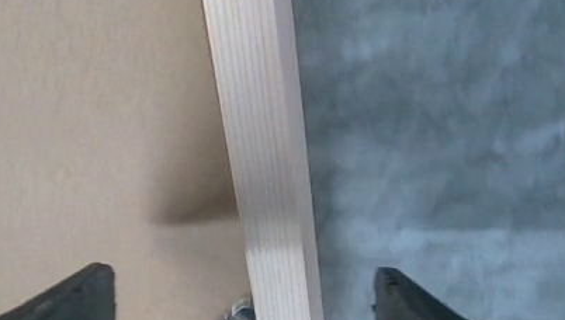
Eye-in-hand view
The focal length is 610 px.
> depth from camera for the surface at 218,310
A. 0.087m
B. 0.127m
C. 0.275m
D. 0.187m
D. 0.187m
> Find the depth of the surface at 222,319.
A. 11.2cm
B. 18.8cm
B. 18.8cm
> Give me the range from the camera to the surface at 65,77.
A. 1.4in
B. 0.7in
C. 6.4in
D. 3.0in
C. 6.4in
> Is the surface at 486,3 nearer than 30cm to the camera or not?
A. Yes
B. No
A. Yes
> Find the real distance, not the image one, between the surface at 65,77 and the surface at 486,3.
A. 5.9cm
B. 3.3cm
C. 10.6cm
C. 10.6cm
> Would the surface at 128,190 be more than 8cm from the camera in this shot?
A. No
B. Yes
B. Yes
